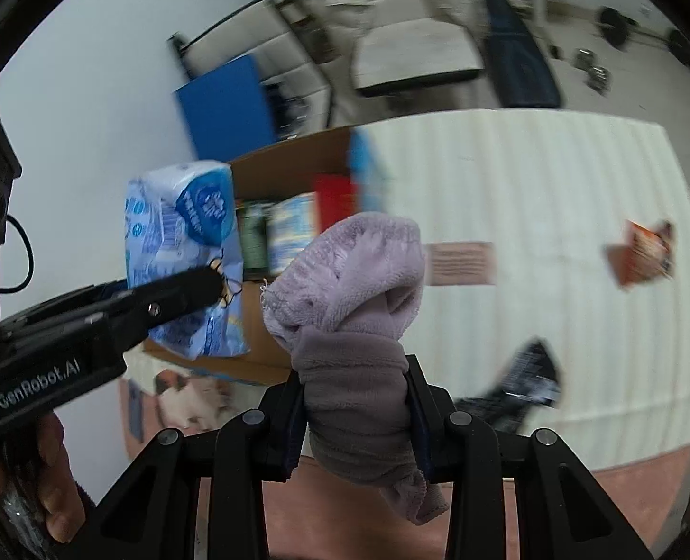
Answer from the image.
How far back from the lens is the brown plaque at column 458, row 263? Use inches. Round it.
It's 11 in away.
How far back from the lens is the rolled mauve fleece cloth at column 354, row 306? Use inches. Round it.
It's 4 in away.
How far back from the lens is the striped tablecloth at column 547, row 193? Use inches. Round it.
It's 10 in away.
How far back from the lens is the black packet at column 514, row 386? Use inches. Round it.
It's 9 in away.
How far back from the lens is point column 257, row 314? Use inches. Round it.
It's 14 in away.
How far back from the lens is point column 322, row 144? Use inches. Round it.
It's 11 in away.
